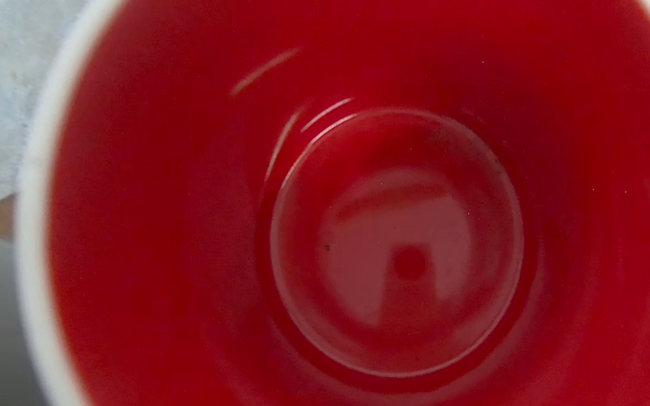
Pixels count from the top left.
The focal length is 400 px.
Input: At what distance from the camera does pixel x=36, y=90 appear?
Output: 16.7 centimetres
Input: Can you tell how far pixel x=134, y=41 is from the camera?
Output: 6.1 centimetres
Input: what depth is pixel x=643, y=87 at
Output: 4.7 centimetres
